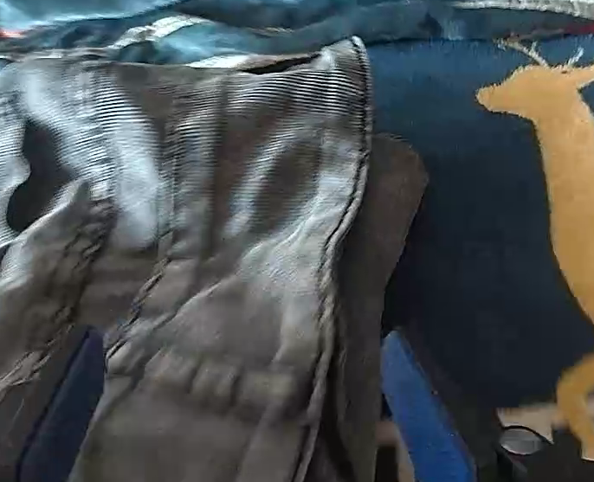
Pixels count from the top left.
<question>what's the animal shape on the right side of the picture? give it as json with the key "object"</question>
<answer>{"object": "deer"}</answer>
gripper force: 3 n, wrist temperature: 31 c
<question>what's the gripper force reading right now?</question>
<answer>the gripper force is 3 n.</answer>
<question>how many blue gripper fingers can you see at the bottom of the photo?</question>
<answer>there are two blue gripper fingers.</answer>
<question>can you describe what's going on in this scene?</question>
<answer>a gripper is reaching toward a greyish brown piece of clothing or fabric with visible stitched seams. it's lying on a dark blue surface with a yellowish animal design, and there's some shiny teal fabric along the top.</answer>
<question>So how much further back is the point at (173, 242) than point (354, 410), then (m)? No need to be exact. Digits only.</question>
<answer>0.03</answer>
